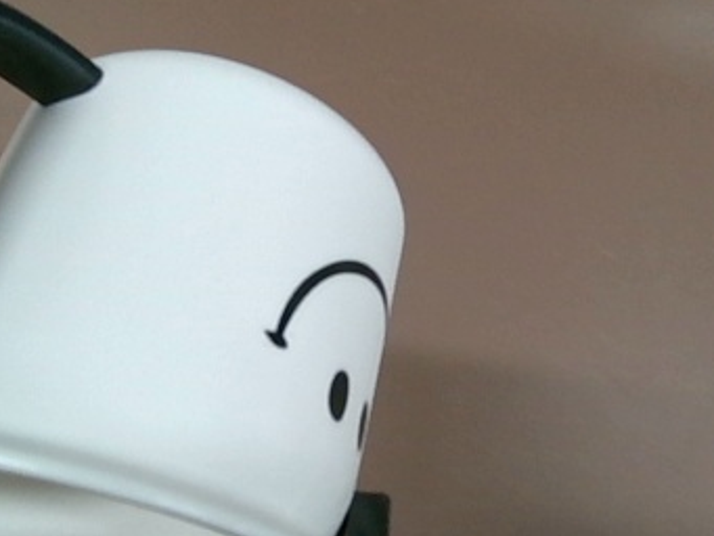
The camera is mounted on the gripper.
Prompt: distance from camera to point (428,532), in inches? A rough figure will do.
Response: About 17 in

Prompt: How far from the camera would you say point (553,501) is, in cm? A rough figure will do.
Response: About 45 cm

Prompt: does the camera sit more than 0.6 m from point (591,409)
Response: Nope

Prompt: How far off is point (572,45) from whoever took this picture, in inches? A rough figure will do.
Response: About 20 in

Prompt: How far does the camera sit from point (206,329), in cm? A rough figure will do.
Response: About 12 cm

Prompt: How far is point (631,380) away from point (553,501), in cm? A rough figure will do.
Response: About 8 cm

